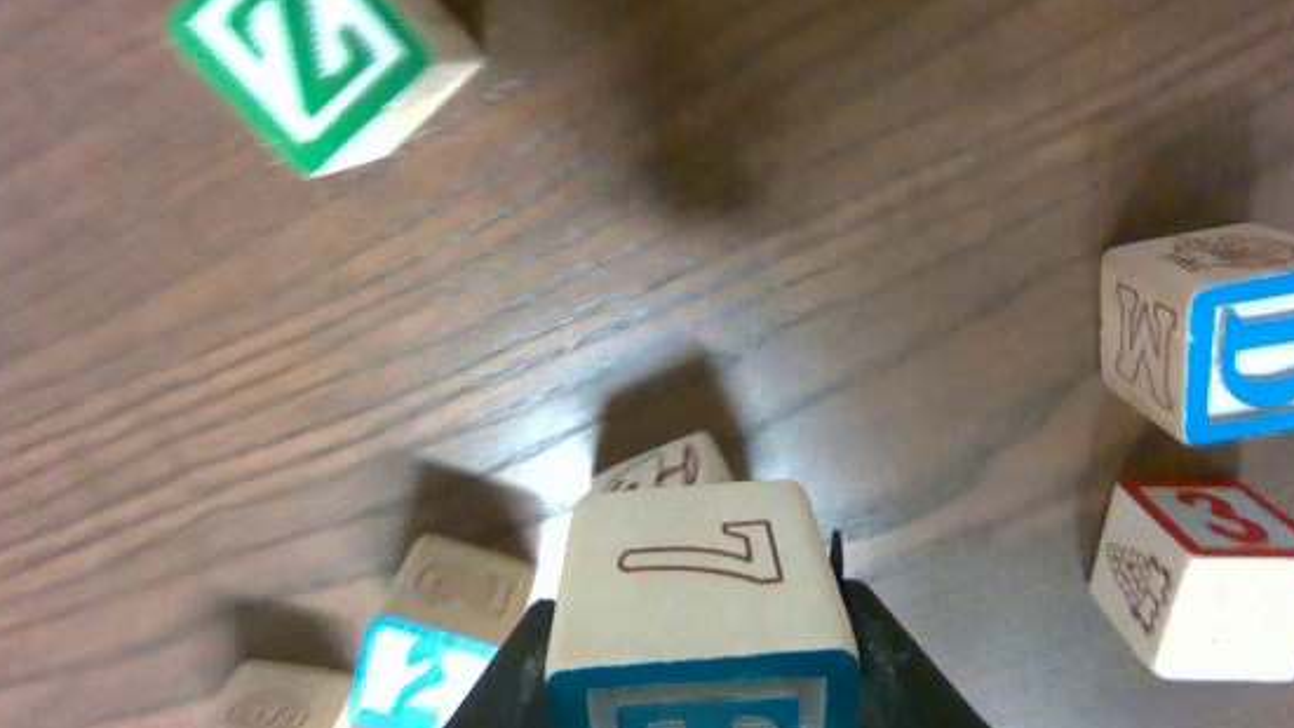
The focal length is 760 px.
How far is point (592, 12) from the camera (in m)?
0.14
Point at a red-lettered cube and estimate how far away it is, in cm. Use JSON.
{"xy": [1215, 574], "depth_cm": 14.9}
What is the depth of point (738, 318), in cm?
16.1
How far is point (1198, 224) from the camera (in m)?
0.15
